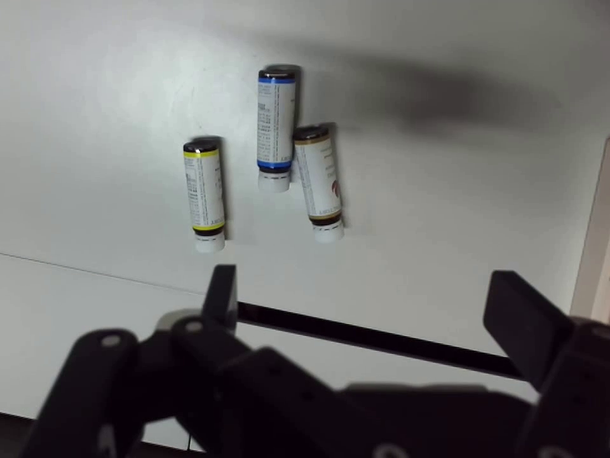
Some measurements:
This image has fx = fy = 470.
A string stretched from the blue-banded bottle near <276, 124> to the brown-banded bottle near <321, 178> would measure 4.6 cm.
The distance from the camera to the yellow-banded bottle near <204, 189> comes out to 31.5 cm.
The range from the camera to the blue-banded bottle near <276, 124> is 29.7 cm.
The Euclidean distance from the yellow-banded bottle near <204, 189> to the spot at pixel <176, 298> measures 10.9 cm.
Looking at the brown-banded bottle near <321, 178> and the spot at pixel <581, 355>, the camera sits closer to the spot at pixel <581, 355>.
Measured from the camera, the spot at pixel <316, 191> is 31.3 cm away.
